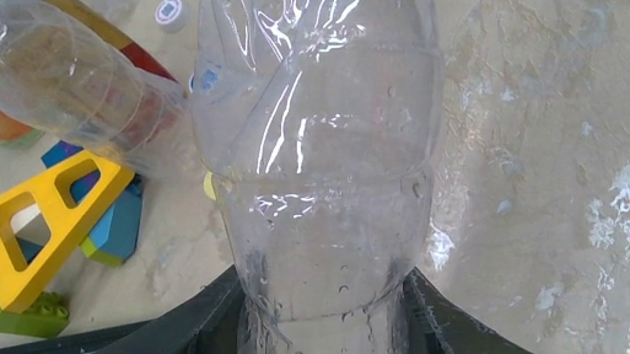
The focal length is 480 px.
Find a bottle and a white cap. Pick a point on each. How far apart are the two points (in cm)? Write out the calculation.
Bottle: at (39, 63), depth ≈ 23.6 cm
White cap: at (172, 12), depth ≈ 43.1 cm
Offset across the image ≈ 9.7 cm
Depth offset = 43.1 - 23.6 = 19.5 cm
Total distance = √(offset across the image² + depth offset²) = √(9.7² + 19.5²) = 21.8 cm
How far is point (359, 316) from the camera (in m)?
0.093
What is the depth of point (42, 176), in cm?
36.2
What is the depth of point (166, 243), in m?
0.372
